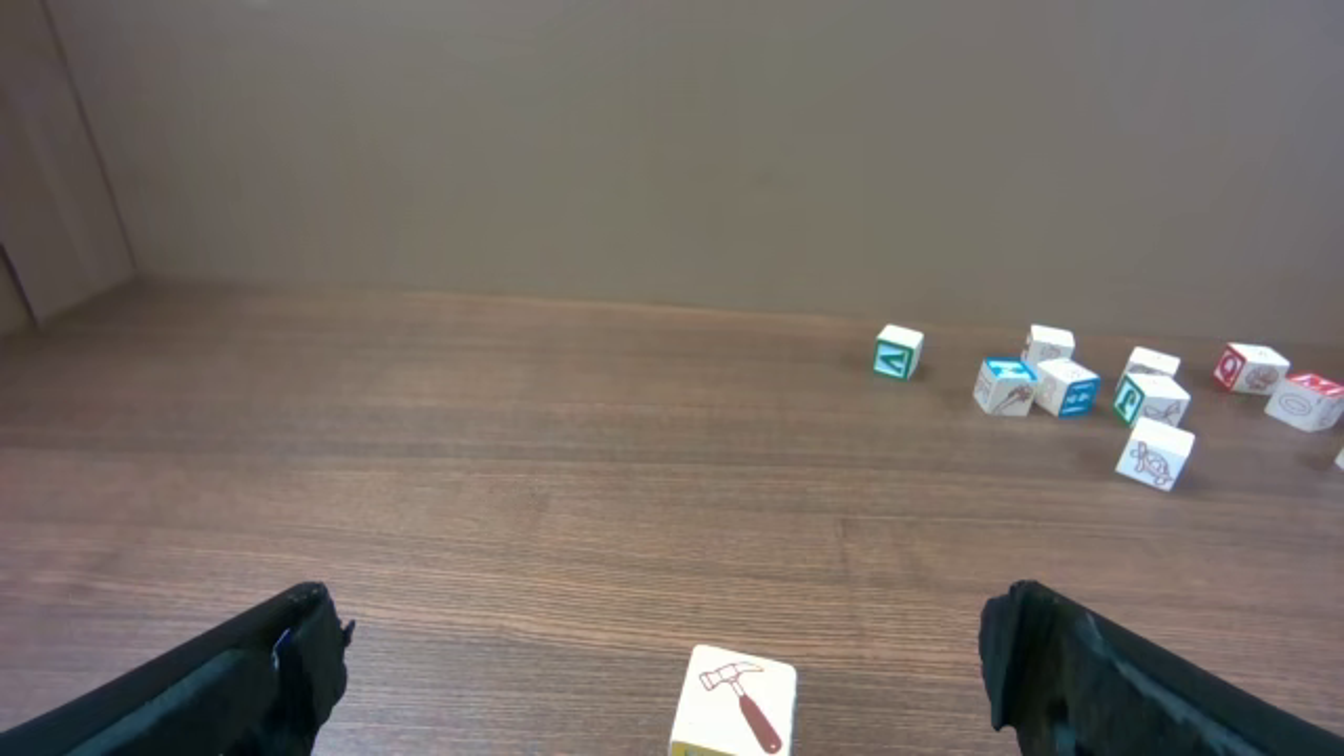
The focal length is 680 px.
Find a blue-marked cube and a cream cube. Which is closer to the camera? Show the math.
Blue-marked cube: at (1072, 385), depth ≈ 47.4 cm
Cream cube: at (721, 725), depth ≈ 16.9 cm
Compare the depths: 16.9 < 47.4
Answer: cream cube
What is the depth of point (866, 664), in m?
0.30
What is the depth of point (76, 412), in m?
0.44
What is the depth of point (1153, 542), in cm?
37.2
